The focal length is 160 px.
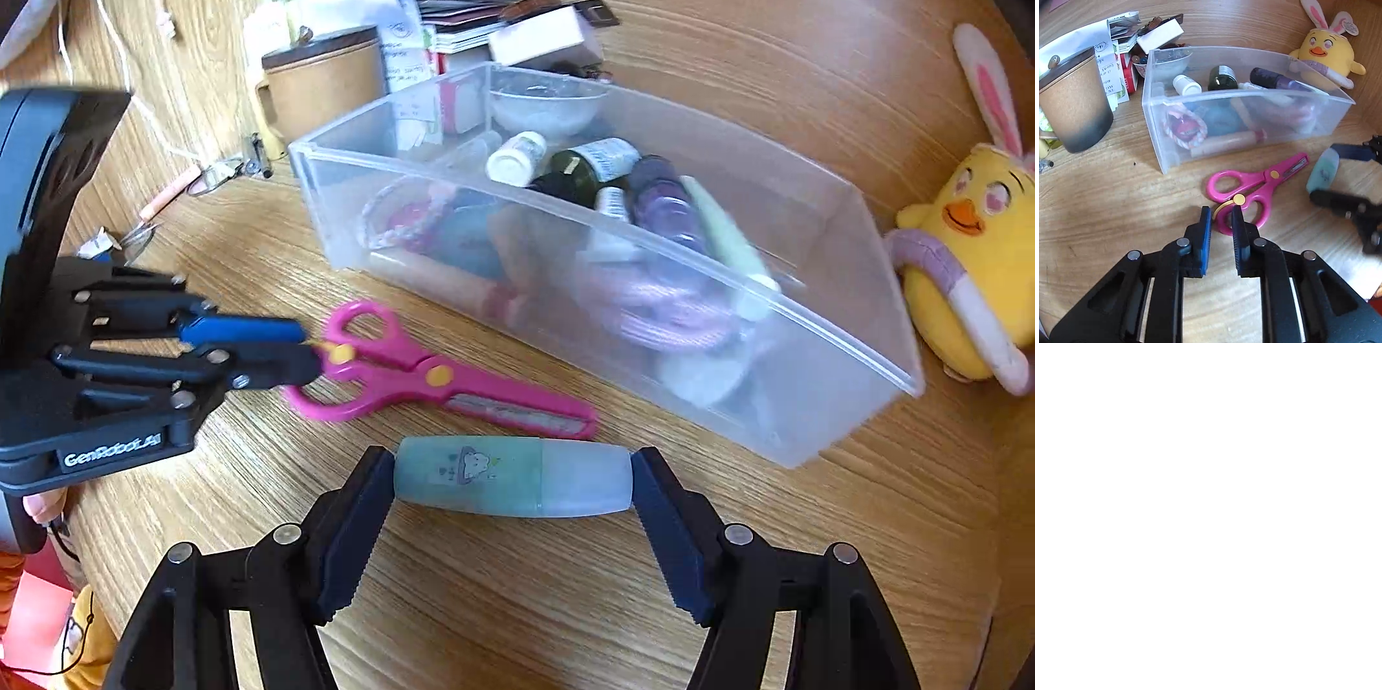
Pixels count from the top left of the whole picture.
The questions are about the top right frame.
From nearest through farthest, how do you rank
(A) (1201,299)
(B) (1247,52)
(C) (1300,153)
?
(A) (1201,299) → (C) (1300,153) → (B) (1247,52)

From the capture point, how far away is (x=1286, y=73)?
25.5cm

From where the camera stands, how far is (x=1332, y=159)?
0.13m

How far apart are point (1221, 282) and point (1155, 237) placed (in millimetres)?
62

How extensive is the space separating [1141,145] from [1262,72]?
0.17m

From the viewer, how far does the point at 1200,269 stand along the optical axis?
0.210 feet

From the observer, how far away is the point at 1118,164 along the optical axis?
155mm

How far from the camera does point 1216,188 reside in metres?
0.14

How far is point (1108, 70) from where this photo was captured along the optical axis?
0.547ft

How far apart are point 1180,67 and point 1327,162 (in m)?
0.24

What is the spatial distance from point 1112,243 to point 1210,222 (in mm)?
88

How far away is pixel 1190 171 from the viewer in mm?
154

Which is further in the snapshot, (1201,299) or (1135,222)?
(1135,222)

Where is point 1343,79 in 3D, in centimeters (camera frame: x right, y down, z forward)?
(28.2, -20.1, 21.7)

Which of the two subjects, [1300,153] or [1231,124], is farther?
[1300,153]

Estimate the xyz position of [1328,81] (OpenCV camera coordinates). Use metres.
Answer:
(0.181, -0.142, 0.172)

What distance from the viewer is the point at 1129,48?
0.16 m

